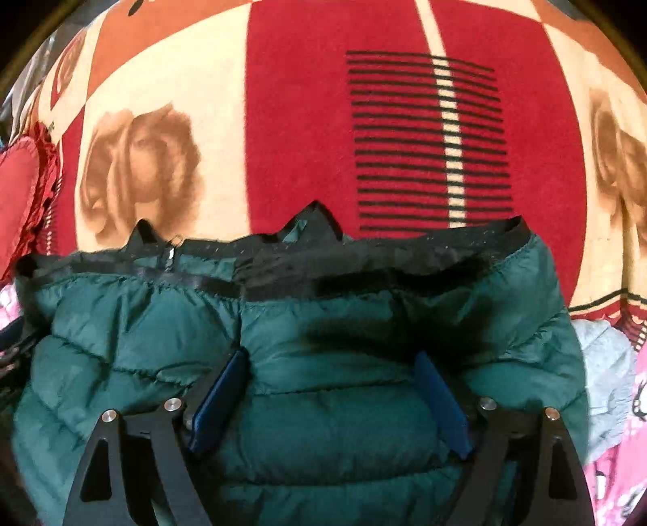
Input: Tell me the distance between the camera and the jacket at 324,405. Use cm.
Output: approx. 9 cm
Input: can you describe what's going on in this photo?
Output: a dark green quilted garment with black trim is laid out on a bed-like surface, with two black gripper jaws with blue pads reaching over it from the bottom. behind it is a red, cream and orange blanket with a rose pattern and dark stripes. bits of pink and light blue fabric show at the right edge.
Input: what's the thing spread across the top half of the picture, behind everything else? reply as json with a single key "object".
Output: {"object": "patterned blanket"}
